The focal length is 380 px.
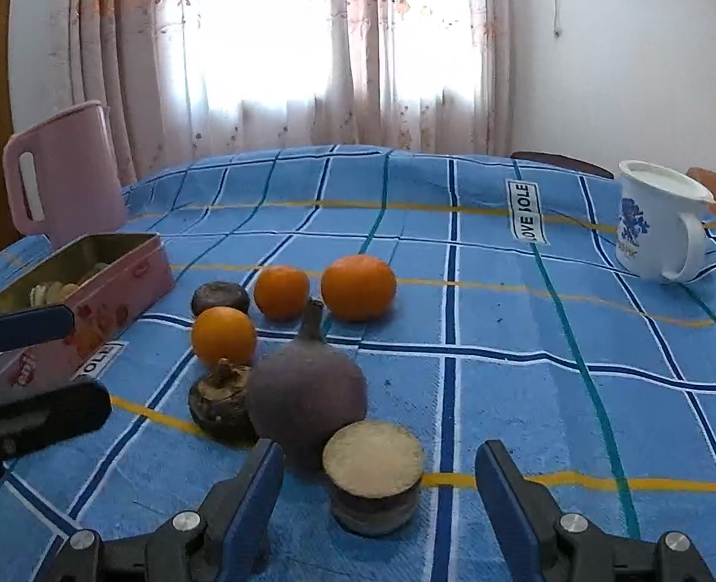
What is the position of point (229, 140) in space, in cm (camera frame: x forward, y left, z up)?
(118.6, 44.2, 52.8)

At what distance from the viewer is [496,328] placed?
215mm

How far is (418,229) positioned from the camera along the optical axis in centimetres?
36.3

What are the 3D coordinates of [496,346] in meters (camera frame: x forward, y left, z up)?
(0.199, -0.077, -0.029)

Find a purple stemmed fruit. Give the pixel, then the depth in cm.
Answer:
(308,398), 12.8 cm

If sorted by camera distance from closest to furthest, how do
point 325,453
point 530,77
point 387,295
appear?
point 325,453
point 387,295
point 530,77

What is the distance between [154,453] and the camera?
14.7cm

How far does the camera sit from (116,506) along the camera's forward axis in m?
0.12

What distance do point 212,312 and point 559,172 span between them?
15.41 inches

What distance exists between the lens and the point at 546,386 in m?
0.17

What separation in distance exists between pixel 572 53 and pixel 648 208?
93.50 inches

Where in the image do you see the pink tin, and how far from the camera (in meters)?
(126,287), 0.249 meters

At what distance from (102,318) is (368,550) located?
0.779ft

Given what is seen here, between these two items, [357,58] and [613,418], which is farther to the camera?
[357,58]

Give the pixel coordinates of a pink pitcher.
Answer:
[64,175]

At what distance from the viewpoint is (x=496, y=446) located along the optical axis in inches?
3.72

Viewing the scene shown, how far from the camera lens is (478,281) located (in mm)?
268

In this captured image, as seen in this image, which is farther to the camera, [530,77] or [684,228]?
[530,77]

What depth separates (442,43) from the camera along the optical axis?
1681 millimetres

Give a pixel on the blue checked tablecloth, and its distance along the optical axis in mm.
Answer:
[621,417], 143 mm

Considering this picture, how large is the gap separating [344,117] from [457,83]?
0.89m
